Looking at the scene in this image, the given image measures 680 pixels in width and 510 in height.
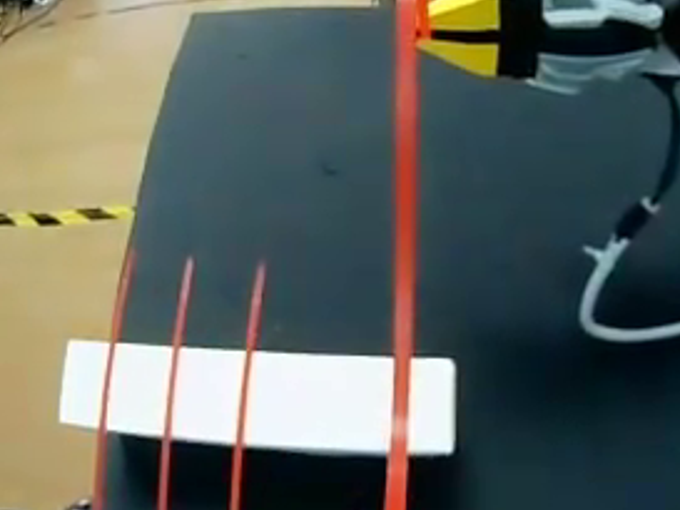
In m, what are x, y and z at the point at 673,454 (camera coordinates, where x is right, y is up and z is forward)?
(0.308, -0.182, 0.394)

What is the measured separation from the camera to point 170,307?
473 mm

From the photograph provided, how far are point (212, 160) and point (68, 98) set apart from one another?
4.796 ft

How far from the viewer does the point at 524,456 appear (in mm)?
406

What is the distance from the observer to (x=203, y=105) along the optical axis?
22.34 inches

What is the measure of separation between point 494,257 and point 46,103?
177.0cm

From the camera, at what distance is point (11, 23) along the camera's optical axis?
1880mm

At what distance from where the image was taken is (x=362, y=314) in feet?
1.521

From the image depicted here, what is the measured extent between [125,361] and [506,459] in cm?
31.4

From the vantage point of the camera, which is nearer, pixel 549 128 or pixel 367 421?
pixel 367 421

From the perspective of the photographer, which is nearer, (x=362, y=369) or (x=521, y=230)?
(x=362, y=369)

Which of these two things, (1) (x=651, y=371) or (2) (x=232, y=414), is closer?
(2) (x=232, y=414)

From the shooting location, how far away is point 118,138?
5.089 ft

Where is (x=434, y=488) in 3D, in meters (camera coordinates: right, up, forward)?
(0.076, -0.193, 0.400)

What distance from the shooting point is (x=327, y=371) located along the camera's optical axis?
336 mm

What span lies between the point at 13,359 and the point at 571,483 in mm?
1437

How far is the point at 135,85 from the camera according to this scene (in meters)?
1.641

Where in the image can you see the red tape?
(404, 259)
